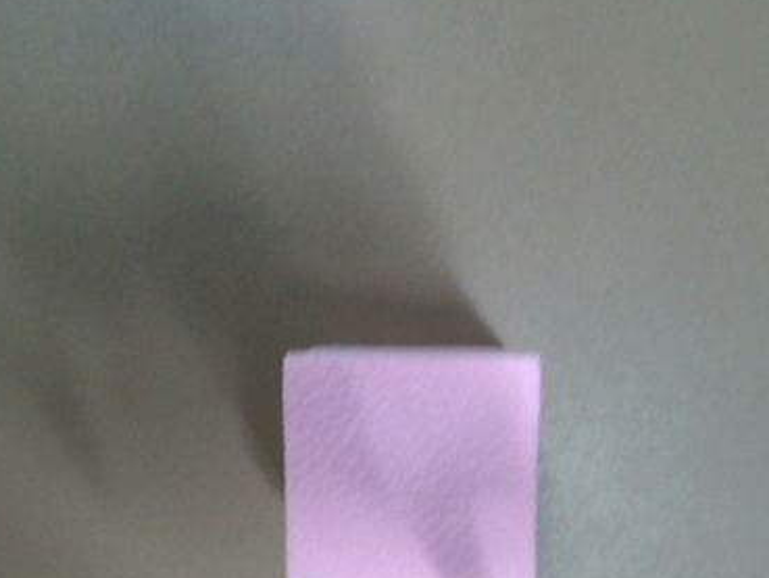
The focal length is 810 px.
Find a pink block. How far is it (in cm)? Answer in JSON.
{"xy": [411, 445], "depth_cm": 18.9}
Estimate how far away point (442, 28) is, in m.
0.235
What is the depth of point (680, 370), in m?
0.247
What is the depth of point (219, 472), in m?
0.254
